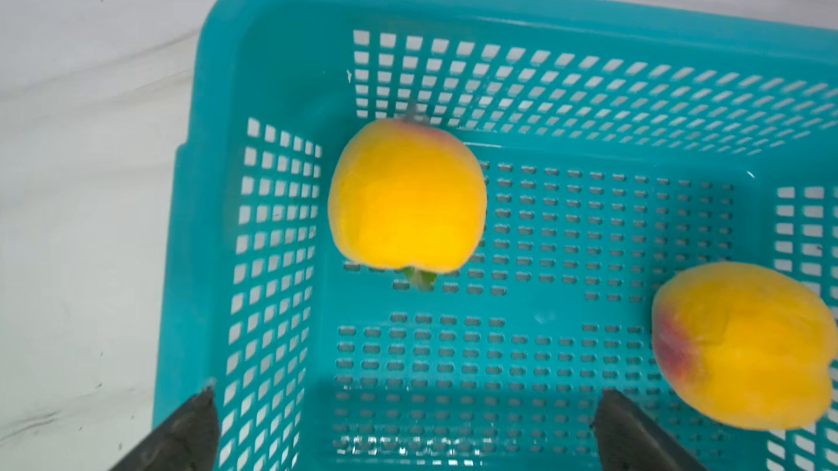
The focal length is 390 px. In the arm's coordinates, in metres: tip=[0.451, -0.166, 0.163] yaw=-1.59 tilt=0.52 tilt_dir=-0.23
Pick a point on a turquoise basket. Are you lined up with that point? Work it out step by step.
Turquoise basket: pixel (672, 139)
Going straight down, the gripper lands at: (364, 286)
Error right in the picture ≈ 0.178 m
Error up in the picture ≈ 0.080 m
Picture right, in the arm's axes = (cos(yaw), sin(yaw)) = (cos(-1.59), sin(-1.59)) = (-0.019, -1.000)
Picture up, in the arm's axes = (-sin(yaw), cos(yaw)) = (1.000, -0.019)
Move = error right × picture right + error up × picture up = 0.178 × (-0.019, -1.000) + 0.080 × (1.000, -0.019) = (0.077, -0.180) m
Target = tip + move = (0.451, -0.166) + (0.077, -0.180) = (0.528, -0.346) m
Distance to move = √(0.077² + (-0.180)²) = 0.196 m
Lined up (within 0.02 m)? 0.196 ≥ 0.02, so no
